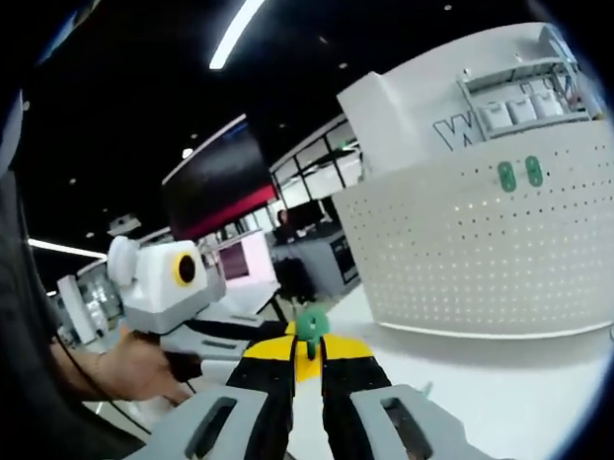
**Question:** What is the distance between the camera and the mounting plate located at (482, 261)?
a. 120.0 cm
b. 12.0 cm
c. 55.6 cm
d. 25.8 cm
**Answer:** d

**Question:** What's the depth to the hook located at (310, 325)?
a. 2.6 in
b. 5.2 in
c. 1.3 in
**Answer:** b

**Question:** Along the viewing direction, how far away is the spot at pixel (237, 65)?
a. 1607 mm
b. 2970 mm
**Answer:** a

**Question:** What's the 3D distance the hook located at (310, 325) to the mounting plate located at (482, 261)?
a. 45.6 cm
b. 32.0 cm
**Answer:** b

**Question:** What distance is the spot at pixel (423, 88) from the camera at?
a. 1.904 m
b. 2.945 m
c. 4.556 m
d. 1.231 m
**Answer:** a

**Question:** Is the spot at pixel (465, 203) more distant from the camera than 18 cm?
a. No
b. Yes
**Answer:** b

